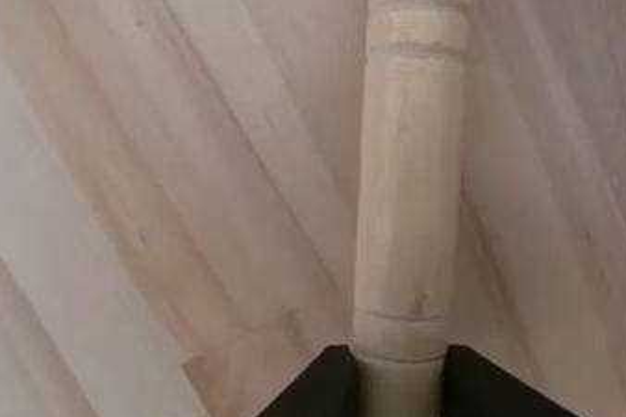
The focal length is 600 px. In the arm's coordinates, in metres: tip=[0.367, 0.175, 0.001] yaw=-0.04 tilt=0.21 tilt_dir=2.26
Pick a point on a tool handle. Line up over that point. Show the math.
Tool handle: at (410, 176)
Where the gripper would land: (401, 378)
Offset right in the image ≈ 0.001 m
Offset up in the image ≈ 0.036 m
Image right, in the arm's axes = (cos(yaw), sin(yaw)) = (cos(-0.04), sin(-0.04)) = (0.999, -0.040)
Image up, in the arm's axes = (-sin(yaw), cos(yaw)) = (0.040, 0.999)
Move = offset right × image right + offset up × image up = 0.001 × (0.999, -0.040) + 0.036 × (0.040, 0.999) = (0.002, 0.036) m
Target = tip + move = (0.367, 0.175) + (0.002, 0.036) = (0.369, 0.211) m
Length of the move = √(0.002² + 0.036²) = 0.036 m
Lined up before moving (within 0.02 m)? 0.036 ≥ 0.02, so no
